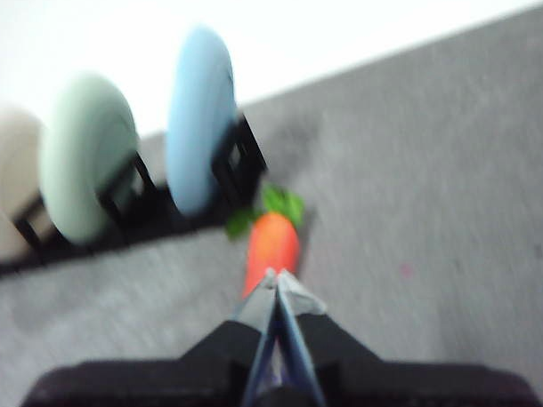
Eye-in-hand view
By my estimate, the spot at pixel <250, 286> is 317 millimeters from the camera.
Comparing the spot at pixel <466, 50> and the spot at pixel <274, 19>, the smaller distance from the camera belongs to the spot at pixel <466, 50>.
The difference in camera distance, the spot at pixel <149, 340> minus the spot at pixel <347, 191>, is -68 millimeters.
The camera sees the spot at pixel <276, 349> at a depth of 117 millimeters.
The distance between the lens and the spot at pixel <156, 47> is 756 millimeters.
